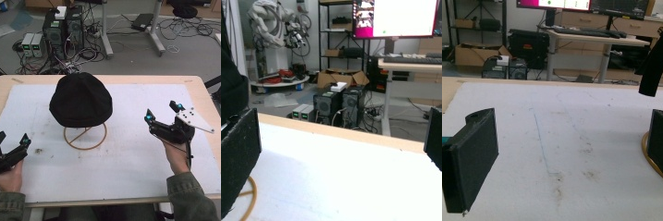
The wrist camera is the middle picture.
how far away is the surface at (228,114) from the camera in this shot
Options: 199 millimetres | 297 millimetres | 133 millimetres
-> 199 millimetres
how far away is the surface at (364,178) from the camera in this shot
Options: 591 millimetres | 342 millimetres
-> 342 millimetres
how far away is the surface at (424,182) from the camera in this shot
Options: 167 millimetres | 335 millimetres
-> 335 millimetres
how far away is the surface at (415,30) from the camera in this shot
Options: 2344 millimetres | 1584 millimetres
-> 1584 millimetres
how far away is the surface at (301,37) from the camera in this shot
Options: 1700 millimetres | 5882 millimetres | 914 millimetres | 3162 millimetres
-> 3162 millimetres
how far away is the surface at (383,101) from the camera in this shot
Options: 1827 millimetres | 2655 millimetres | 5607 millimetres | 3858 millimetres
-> 2655 millimetres
